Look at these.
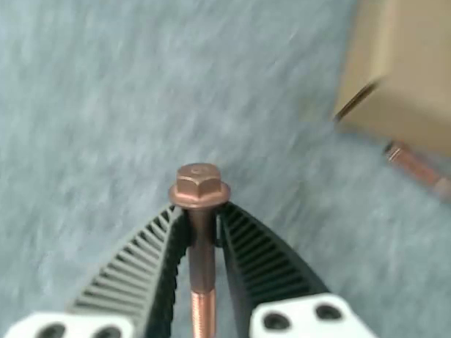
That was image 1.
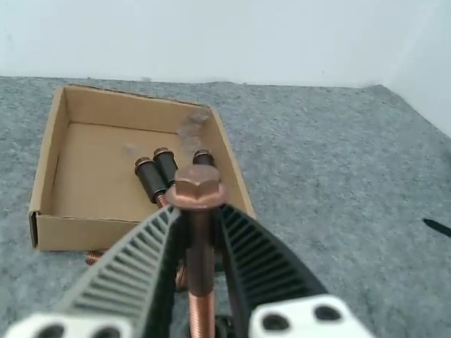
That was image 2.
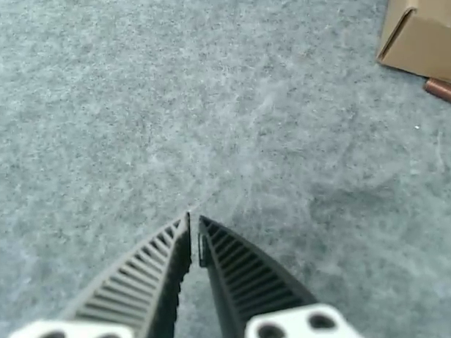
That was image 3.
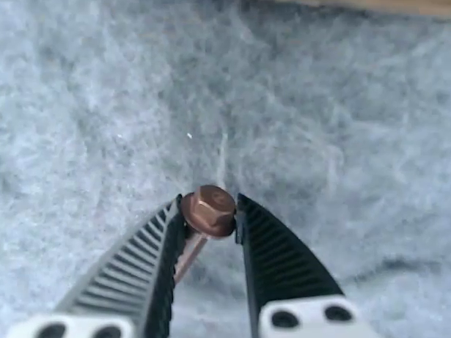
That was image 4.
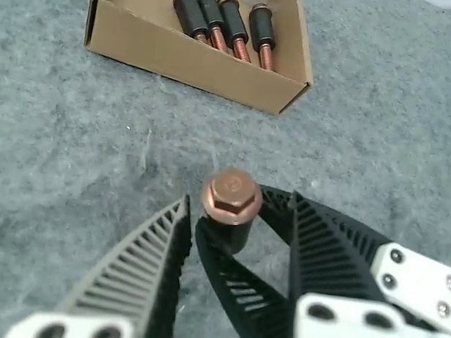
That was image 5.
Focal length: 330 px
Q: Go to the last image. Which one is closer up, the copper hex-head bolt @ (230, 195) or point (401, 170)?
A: the copper hex-head bolt @ (230, 195)
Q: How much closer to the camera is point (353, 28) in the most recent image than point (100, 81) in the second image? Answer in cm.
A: 7.1 centimetres
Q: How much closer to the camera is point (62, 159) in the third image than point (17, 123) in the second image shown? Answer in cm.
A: 20.7 centimetres
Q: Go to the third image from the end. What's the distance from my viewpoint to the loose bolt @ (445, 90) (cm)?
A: 18.6 centimetres
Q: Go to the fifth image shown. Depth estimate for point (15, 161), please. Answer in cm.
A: 19.7 centimetres
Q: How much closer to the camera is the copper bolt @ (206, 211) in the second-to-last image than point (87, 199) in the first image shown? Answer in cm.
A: 4.8 centimetres
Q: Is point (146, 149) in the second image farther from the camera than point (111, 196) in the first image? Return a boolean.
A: true
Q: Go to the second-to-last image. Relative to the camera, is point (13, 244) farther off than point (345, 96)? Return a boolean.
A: true
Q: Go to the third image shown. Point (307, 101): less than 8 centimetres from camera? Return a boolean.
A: false
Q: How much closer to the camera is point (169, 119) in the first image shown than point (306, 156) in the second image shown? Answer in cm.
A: 31.3 centimetres
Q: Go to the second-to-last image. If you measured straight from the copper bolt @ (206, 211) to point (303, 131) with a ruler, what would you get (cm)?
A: 5.2 centimetres
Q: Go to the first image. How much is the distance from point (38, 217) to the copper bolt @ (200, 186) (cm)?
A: 9.4 centimetres
